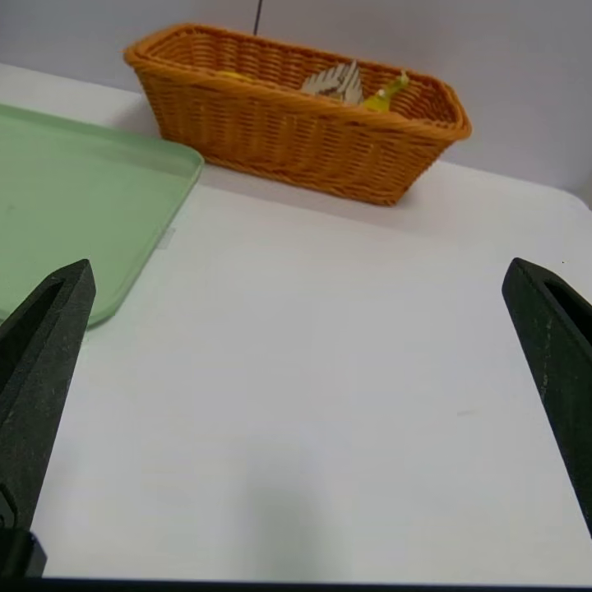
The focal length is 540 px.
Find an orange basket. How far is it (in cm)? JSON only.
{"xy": [266, 130], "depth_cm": 44.7}
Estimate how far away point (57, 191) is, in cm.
40.0
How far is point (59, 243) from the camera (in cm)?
34.4
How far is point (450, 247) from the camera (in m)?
0.45
